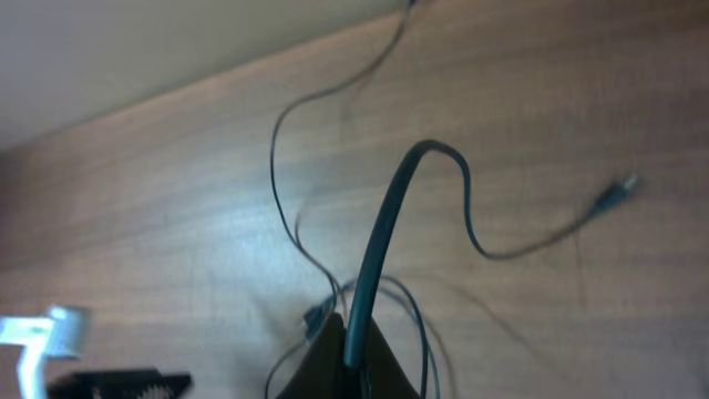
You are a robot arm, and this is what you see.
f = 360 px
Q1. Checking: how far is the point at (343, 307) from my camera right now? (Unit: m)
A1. 0.414m

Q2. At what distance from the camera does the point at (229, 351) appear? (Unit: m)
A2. 0.462m

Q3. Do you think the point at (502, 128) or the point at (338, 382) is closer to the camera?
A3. the point at (338, 382)

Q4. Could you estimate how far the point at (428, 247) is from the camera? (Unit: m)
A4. 0.391m

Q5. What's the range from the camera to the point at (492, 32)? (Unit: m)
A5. 0.415m

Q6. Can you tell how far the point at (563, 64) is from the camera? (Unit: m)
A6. 0.377m

